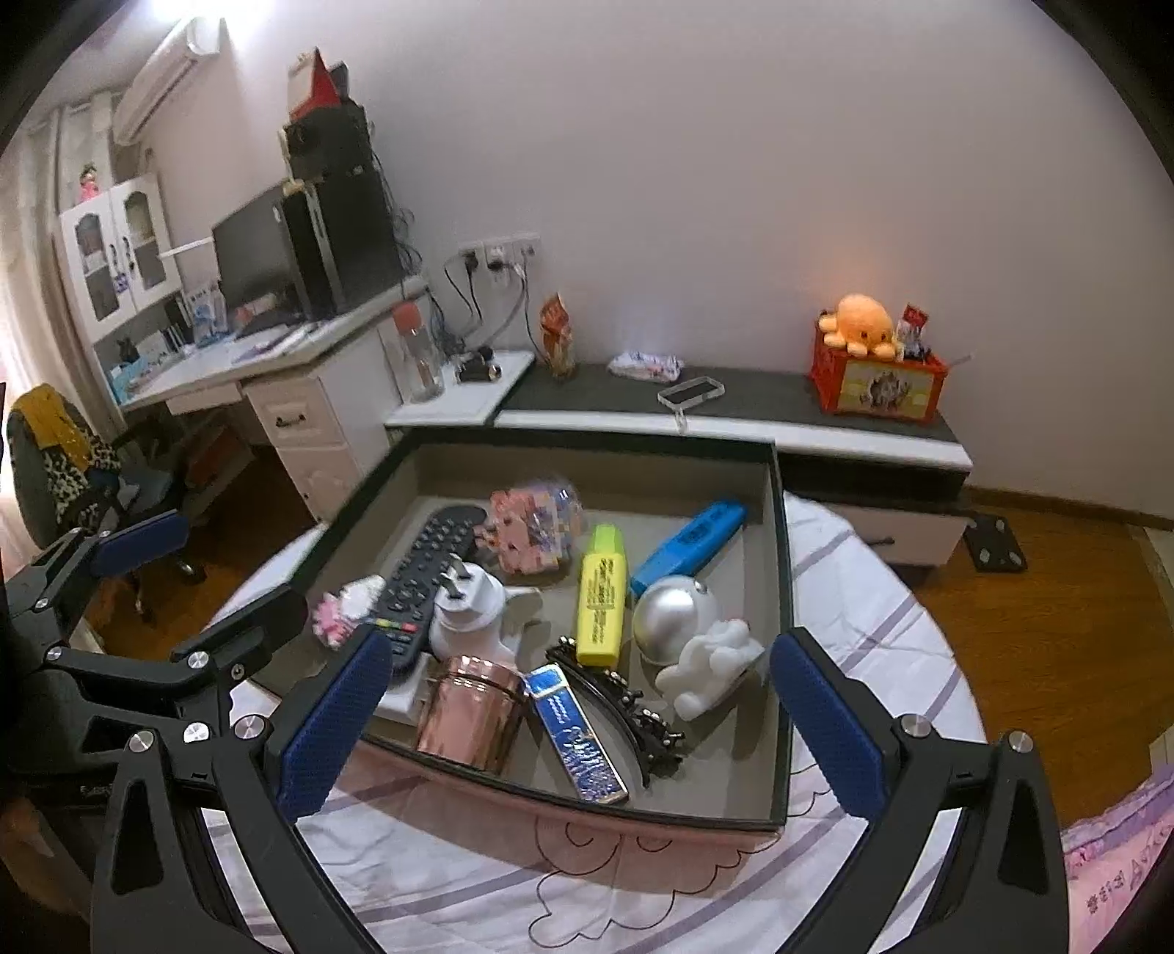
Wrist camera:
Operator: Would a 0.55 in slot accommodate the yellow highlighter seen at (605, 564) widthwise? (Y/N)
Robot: N
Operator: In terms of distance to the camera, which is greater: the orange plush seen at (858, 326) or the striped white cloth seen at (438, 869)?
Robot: the orange plush
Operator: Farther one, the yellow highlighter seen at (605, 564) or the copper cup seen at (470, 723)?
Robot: the yellow highlighter
